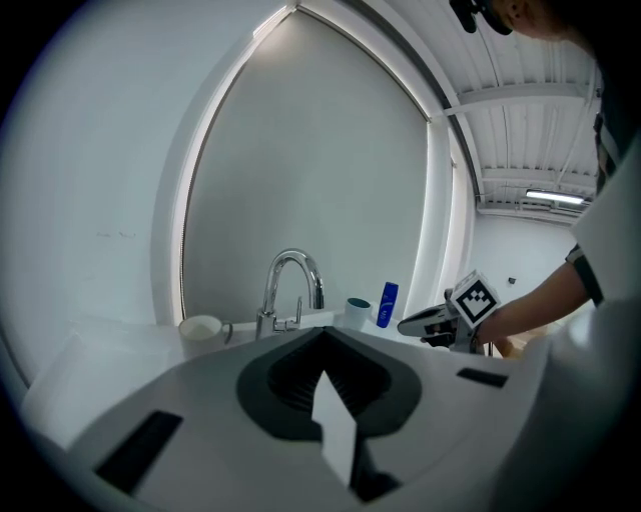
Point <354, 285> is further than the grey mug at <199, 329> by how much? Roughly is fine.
about 525 millimetres

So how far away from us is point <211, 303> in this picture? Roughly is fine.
about 395 millimetres

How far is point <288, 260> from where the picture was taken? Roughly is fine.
about 254 millimetres

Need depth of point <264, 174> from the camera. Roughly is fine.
about 425 millimetres

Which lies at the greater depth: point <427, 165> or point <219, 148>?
point <427, 165>

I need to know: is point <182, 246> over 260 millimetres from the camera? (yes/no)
yes

